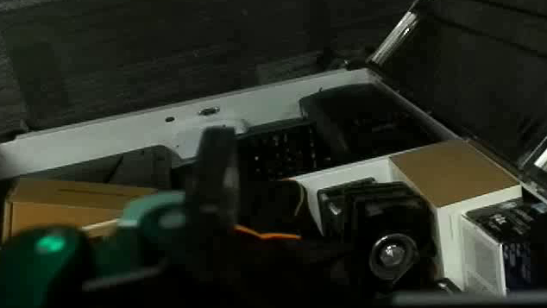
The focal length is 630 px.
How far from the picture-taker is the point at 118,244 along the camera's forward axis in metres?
0.118

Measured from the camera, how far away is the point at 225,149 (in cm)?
14.4

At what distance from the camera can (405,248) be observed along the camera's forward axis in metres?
0.900

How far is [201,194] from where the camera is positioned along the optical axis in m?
0.126

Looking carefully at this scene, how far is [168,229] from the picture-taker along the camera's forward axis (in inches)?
4.47

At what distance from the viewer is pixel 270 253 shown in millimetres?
99
